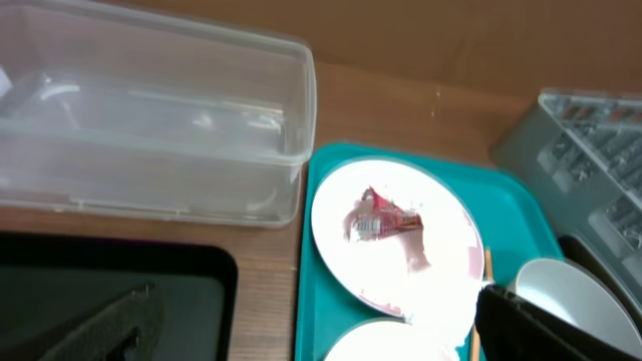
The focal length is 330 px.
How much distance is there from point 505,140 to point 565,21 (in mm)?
240

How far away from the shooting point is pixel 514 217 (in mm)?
416

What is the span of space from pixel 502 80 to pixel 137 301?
681 millimetres

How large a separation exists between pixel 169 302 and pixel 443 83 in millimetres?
559

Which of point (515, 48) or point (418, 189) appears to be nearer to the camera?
point (418, 189)

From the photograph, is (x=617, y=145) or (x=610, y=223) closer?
(x=610, y=223)

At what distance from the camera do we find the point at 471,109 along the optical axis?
0.565 metres

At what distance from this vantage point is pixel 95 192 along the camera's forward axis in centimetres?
30.3

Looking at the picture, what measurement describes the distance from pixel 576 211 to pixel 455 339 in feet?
0.751

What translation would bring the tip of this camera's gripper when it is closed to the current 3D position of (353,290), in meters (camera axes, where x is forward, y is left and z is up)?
(0.196, -0.029, -0.064)

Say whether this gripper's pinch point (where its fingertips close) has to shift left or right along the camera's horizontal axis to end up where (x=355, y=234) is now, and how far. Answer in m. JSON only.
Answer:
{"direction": "right", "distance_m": 0.036}

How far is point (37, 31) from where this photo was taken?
0.339 meters

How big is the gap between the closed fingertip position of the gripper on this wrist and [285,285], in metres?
0.212

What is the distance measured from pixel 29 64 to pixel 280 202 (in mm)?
314

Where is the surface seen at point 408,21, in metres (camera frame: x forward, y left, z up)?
(0.510, -0.136, 0.252)

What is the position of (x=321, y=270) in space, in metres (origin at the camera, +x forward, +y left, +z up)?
(0.311, 0.001, -0.084)

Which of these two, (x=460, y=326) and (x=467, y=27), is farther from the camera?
(x=467, y=27)

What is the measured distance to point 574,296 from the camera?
1.069 ft

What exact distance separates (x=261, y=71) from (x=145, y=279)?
254 mm

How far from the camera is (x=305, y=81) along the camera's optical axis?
1.125 ft

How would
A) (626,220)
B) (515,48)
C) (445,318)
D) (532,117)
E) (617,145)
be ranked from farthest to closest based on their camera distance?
(515,48) → (617,145) → (532,117) → (626,220) → (445,318)

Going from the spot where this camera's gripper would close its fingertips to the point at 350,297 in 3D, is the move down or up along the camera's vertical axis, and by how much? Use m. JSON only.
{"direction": "down", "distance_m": 0.073}

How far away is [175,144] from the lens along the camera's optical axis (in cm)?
23.8

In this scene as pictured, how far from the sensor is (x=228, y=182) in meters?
0.292

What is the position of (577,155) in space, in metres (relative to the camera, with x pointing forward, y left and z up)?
(0.380, -0.301, 0.030)

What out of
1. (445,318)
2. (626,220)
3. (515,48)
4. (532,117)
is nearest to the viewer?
(445,318)

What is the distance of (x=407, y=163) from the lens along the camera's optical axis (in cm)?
40.1
